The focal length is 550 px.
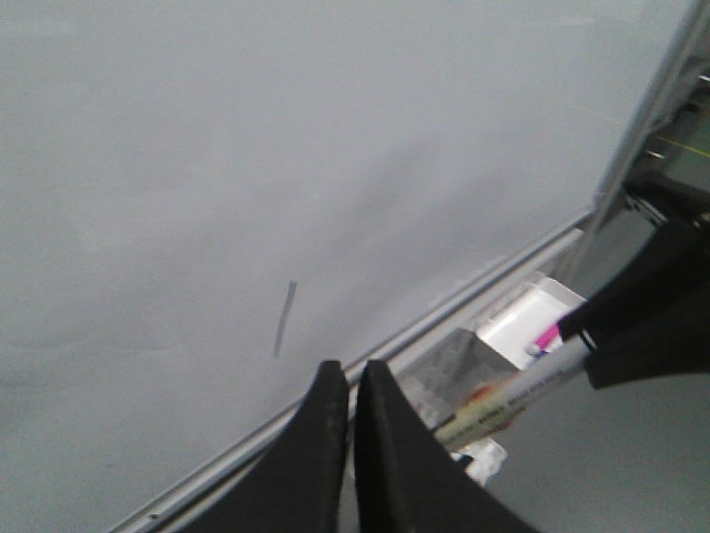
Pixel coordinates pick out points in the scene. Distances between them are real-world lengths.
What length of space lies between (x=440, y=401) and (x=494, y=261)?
0.247m

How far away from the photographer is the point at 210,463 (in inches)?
13.01

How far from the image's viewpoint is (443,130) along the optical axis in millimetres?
331

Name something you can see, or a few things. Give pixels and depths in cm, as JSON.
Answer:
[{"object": "small white tray", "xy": [531, 317], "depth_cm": 72.5}]

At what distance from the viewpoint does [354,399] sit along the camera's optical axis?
1.031 feet

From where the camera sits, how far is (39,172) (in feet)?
0.545

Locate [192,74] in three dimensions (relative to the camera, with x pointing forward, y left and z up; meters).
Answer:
(0.187, 0.056, 0.058)

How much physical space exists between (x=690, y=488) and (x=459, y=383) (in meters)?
1.002

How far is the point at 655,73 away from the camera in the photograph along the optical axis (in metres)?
0.613

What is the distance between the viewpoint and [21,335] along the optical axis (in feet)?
0.618

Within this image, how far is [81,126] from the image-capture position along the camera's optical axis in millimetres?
168

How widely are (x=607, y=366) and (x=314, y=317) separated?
0.163 meters

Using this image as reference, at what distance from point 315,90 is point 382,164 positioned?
7.6cm

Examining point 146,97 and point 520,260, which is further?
point 520,260

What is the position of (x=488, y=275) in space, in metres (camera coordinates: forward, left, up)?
(0.547, -0.133, -0.031)

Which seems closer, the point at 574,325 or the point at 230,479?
the point at 574,325

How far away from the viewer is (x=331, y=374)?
0.103 meters

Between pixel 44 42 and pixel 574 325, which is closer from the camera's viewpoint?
pixel 44 42
